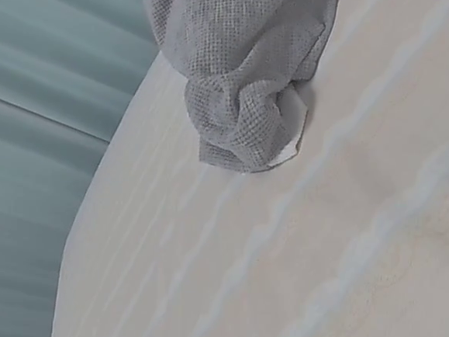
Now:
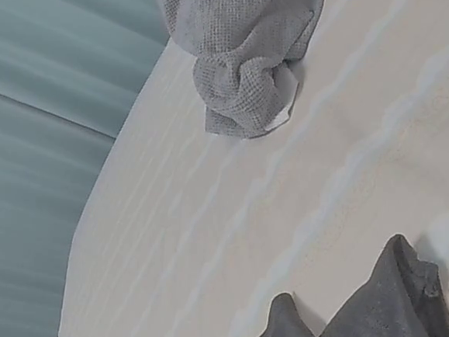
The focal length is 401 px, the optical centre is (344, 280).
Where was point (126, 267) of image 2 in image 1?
[117, 295]
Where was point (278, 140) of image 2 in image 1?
[284, 180]
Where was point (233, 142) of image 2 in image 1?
[230, 175]
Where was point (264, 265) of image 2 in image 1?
[270, 335]
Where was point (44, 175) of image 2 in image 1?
[36, 180]
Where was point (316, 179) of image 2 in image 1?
[333, 240]
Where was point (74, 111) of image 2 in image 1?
[66, 114]
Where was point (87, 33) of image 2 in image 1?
[80, 33]
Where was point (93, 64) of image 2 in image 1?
[86, 65]
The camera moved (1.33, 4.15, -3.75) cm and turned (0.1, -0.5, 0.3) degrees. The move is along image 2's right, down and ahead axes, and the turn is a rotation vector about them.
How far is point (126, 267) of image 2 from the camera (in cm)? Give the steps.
In image 1: (117, 295)
Lens distortion: too large to triangulate
Estimated depth ≈ 53.9 cm
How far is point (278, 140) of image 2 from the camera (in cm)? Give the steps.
In image 1: (284, 180)
Lens distortion: too large to triangulate
Estimated depth ≈ 29.0 cm
